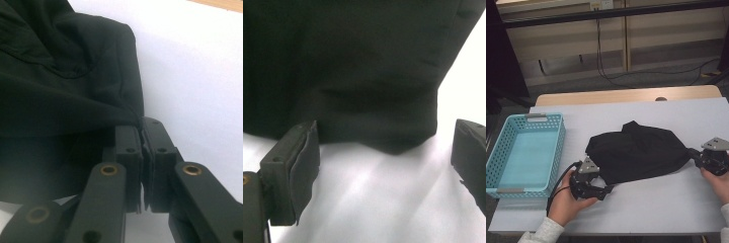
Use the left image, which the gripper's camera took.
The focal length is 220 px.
Operator: I need the actual distance from the fabric at (28, 85) to the spot at pixel (36, 107), not the on-screen one.
Robot: About 1.9 cm
Operator: Pick the nearer of the spot at pixel (221, 147) and the spot at pixel (95, 60).
Robot: The spot at pixel (221, 147)
Operator: The spot at pixel (136, 11) vs the fabric at (28, 85), which is nearer the lens?
Robot: The fabric at (28, 85)
Operator: Order the spot at pixel (36, 107) and the spot at pixel (166, 163) by distance to the camera: which is closest?
Robot: The spot at pixel (166, 163)
Operator: Distance from the spot at pixel (39, 135) to the spot at pixel (136, 11)?
Robot: About 21.0 cm
